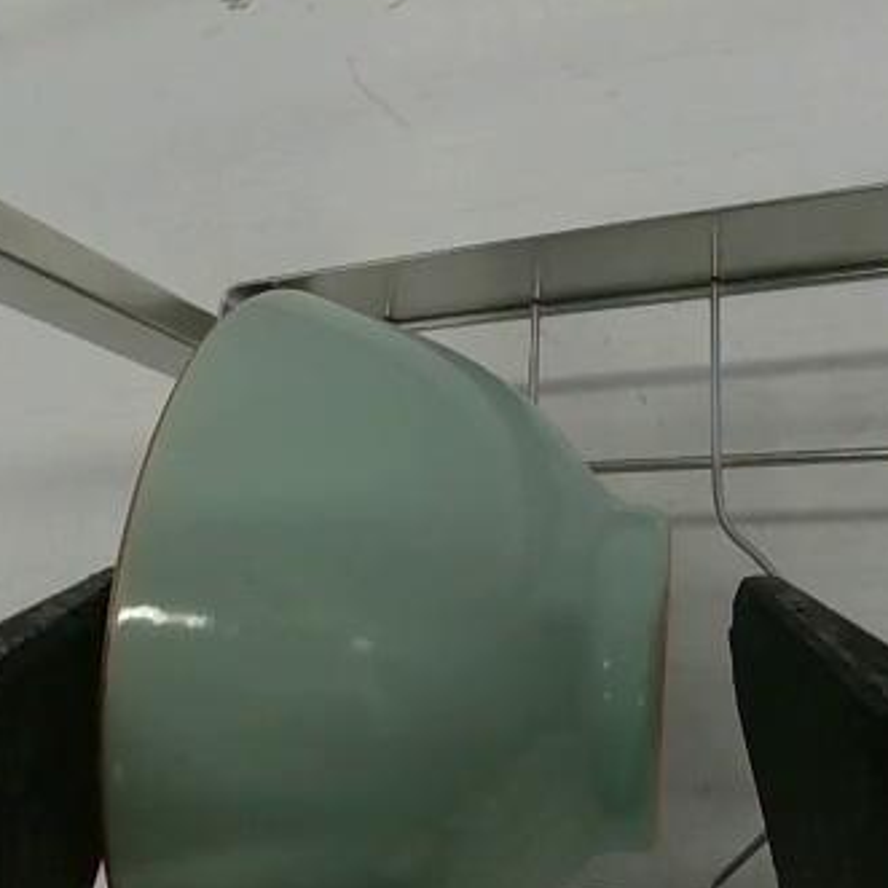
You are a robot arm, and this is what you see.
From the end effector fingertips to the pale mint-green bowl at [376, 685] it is 30 mm.
